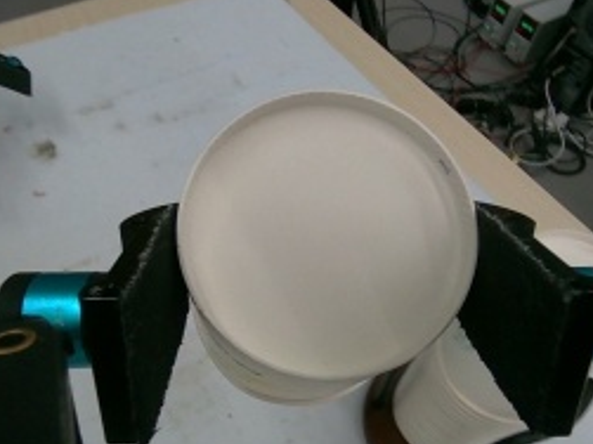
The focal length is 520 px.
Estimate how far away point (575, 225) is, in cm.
48.8
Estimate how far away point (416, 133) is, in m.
0.102
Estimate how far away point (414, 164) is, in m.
0.103
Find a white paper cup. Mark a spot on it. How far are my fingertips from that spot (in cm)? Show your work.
Where the fingertips would meet: at (321, 298), depth ≈ 11.2 cm
White paper cup: at (327, 216), depth ≈ 10.0 cm
Forward = object depth - fingertip depth = 10.0 - 11.2 = -1.2 cm
Right of the fingertips ≈ 0.0 cm
Down from the fingertips ≈ -1.7 cm
Total distance = sqrt(forward^2 + right^2 + down^2) = sqrt((-1.2)^2 + 0.0^2 + (-1.7)^2) = 2.1 cm
